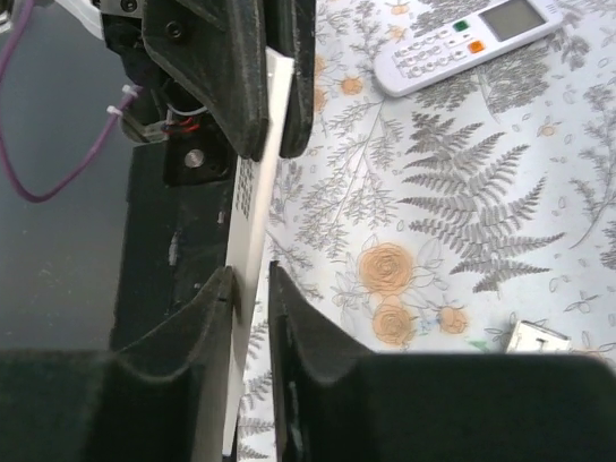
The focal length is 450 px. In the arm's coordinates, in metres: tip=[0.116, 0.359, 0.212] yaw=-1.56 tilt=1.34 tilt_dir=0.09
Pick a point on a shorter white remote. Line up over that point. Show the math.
Shorter white remote: pixel (515, 22)
Spot straight below the gripper: (251, 276)
Error right in the image ≈ 0.161 m
Error up in the image ≈ 0.246 m
Image right, in the arm's axes = (cos(yaw), sin(yaw)) = (cos(-1.56), sin(-1.56)) = (0.011, -1.000)
Image up, in the arm's axes = (-sin(yaw), cos(yaw)) = (1.000, 0.011)
Move = error right * image right + error up * image up = 0.161 * (0.011, -1.000) + 0.246 * (1.000, 0.011) = (0.248, -0.158) m
Target = tip + move = (0.116, 0.359) + (0.248, -0.158) = (0.364, 0.201) m
Distance to move = sqrt(0.248^2 + (-0.158)^2) = 0.294 m
Lined up before the move (within 0.02 m)? 0.294 >= 0.02, so no
